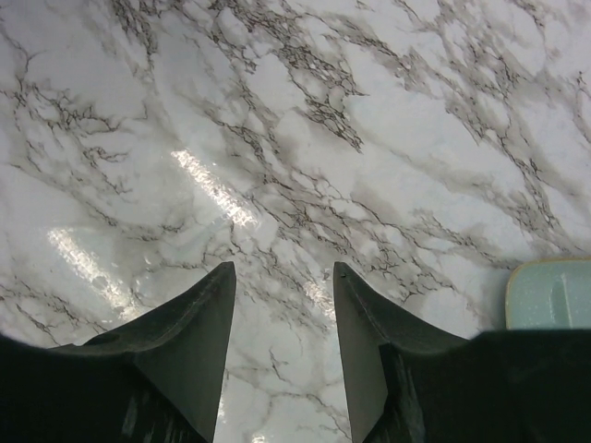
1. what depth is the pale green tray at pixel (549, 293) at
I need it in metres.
0.330 metres
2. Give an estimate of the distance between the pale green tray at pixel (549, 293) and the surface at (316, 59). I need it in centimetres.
30.8 centimetres
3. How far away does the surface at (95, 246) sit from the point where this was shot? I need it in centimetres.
29.6 centimetres
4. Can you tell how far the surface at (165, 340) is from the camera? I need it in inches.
2.9 inches
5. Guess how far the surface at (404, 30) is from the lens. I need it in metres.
0.360 metres
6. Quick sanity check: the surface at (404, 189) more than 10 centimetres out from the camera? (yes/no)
yes
